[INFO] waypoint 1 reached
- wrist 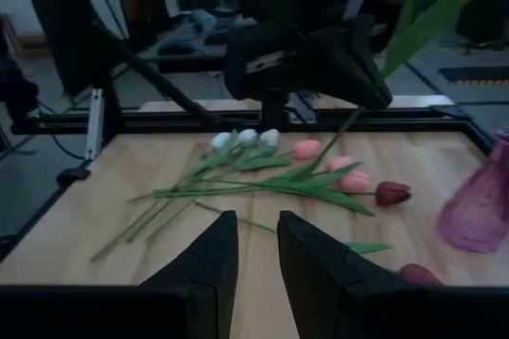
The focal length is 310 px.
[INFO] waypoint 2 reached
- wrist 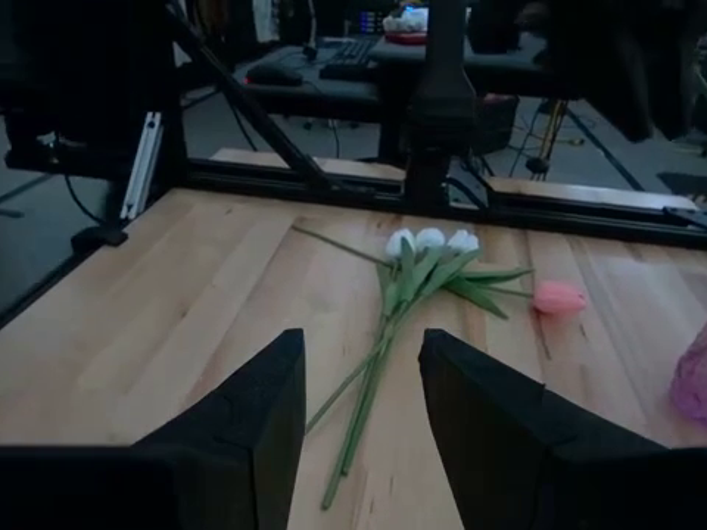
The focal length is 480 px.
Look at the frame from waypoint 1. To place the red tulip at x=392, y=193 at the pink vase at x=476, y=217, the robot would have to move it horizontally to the right in the image.
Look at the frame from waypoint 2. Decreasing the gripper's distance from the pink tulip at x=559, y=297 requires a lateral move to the right.
